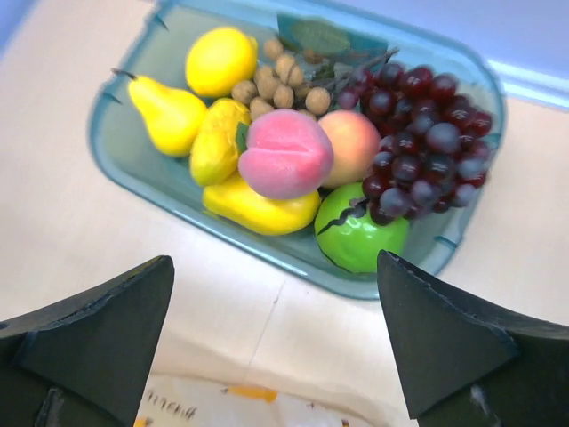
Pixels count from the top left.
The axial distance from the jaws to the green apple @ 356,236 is 88 millimeters.
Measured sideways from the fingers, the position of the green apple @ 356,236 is 62 millimeters right.
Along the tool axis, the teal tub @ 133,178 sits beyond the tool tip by 152 millimeters.
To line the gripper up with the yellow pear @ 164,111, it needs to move 114 millimeters left.
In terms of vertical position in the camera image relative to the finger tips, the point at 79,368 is further down.
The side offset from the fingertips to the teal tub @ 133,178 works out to 134 millimeters left.
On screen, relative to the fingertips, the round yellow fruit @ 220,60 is higher.
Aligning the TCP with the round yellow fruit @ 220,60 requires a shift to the left.
